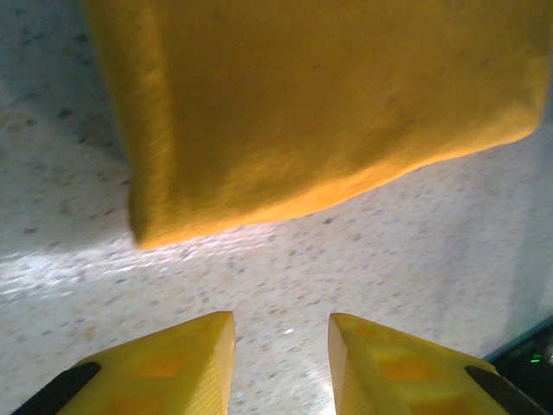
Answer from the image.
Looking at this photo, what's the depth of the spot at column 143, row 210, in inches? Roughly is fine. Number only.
3
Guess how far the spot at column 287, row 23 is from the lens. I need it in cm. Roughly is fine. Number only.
10
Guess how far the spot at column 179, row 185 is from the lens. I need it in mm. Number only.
89
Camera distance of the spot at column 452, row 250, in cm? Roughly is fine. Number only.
23
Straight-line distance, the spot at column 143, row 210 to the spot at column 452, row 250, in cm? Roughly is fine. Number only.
21
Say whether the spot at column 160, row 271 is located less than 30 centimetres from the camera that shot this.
Yep
